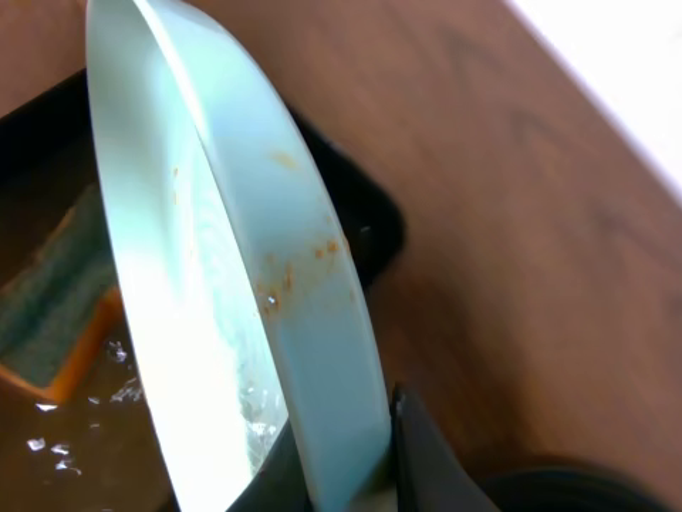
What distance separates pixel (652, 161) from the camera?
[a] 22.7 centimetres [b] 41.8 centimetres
b
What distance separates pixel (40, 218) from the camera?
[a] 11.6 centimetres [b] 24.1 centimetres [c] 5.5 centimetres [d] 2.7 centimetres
b
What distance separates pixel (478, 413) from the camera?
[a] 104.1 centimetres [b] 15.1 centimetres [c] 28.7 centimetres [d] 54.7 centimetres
c
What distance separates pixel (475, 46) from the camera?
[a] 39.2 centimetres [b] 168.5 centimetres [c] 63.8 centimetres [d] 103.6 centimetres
a
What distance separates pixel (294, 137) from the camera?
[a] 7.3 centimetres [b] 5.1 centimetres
a
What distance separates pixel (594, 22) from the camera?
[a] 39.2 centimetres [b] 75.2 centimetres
a
